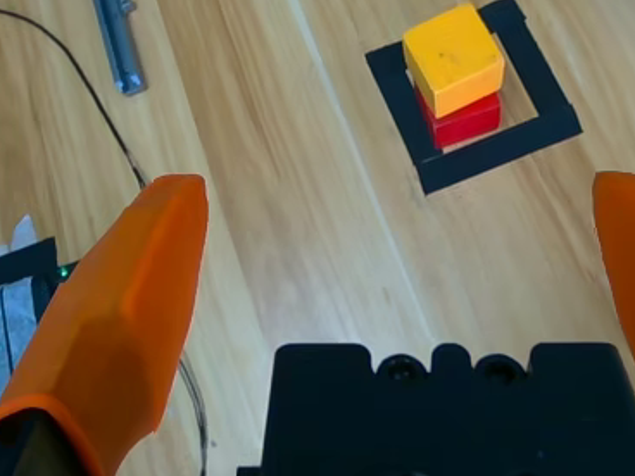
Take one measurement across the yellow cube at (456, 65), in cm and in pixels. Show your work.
Real size ≈ 4.9 cm
Edge pixels: (433, 18), (475, 101)
Size in pixels = sqrt((475 - 433)^2 + (101 - 18)^2) = 93 px
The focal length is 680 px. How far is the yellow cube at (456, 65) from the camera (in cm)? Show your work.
Distance from the camera = focal length * real size / size in pixels = 680 * 4.9 / 93 = 35.8 cm
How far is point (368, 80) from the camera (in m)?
0.43
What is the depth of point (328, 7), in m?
0.45
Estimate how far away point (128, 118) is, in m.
0.45
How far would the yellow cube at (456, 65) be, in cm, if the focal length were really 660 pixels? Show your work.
Distance from the camera = focal length * real size / size in pixels = 660 * 4.9 / 93 = 34.8 cm
